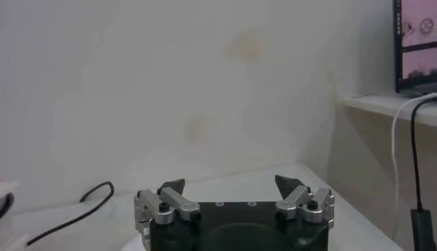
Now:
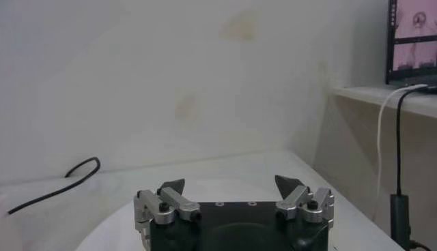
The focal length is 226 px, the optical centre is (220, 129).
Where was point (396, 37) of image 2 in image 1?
[403, 45]
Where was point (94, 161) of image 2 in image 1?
[107, 186]
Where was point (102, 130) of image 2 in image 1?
[115, 155]
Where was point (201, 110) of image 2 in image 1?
[210, 129]
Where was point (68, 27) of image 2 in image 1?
[80, 59]
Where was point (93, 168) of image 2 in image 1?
[107, 194]
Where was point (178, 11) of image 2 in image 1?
[183, 36]
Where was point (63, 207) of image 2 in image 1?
[80, 235]
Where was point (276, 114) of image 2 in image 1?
[286, 128]
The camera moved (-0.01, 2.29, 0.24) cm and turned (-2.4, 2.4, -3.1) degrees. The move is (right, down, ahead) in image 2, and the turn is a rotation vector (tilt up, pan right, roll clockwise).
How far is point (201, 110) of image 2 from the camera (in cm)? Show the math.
In image 1: (210, 129)
Lens distortion: small
With the camera's turn undone = (210, 129) rotated by (2.4, -2.4, 3.1) degrees = (201, 119)
Shift in y = 119 − 110 = 9 px, too small to triangulate
Estimated depth ≈ 56.3 cm
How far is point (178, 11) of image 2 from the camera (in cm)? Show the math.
In image 1: (183, 36)
Lens distortion: small
With the camera's turn undone = (183, 36) rotated by (2.4, -2.4, 3.1) degrees = (178, 22)
Shift in y = 22 − 11 = 11 px
Pixels from centre = 22 − 129 = -107 px
Depth = (focal length × move down − pixels from centre × move ahead) ÷ shift = (226 × 2.29 − (-107) × 0.24) ÷ 11 = (517.54 − (-25.68)) ÷ 11 = 543.22 ÷ 11 = 49.4 cm
